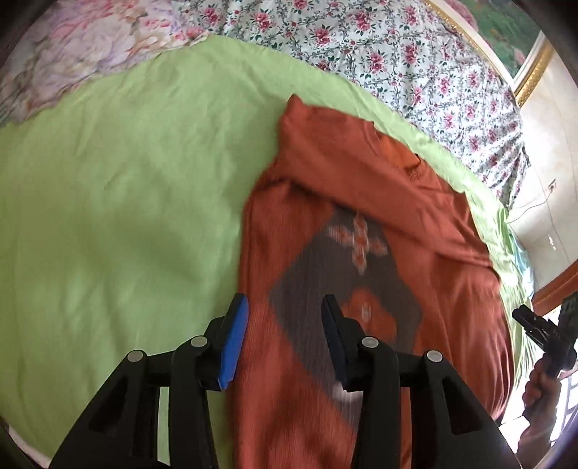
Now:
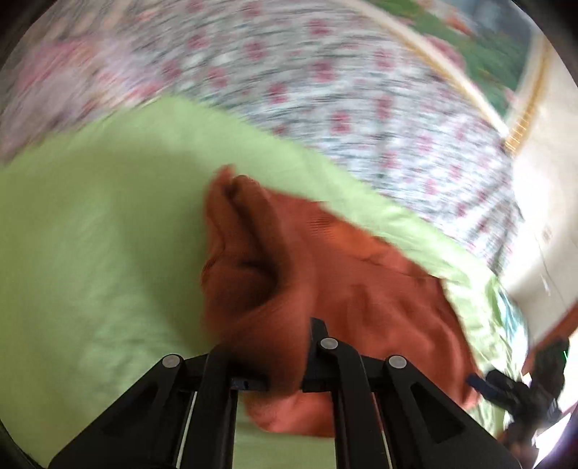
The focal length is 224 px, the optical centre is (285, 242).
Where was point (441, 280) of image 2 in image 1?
[462, 195]
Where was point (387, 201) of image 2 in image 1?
[416, 129]
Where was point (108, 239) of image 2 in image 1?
[219, 136]
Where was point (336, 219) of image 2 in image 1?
[384, 135]
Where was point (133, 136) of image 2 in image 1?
[198, 67]
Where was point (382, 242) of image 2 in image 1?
[419, 157]
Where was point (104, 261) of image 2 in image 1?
[224, 152]
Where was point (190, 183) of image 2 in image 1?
[271, 101]
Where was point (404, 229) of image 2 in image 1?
[430, 152]
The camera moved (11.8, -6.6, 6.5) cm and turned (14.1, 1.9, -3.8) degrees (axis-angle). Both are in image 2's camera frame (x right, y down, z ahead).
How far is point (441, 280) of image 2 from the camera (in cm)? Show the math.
Same point in image 1: (462, 195)
Lens distortion: too large to triangulate
Depth by eye ≈ 40.8 cm
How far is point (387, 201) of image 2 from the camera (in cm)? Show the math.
Same point in image 1: (416, 129)
Lens distortion: too large to triangulate
Depth by eye ≈ 51.6 cm
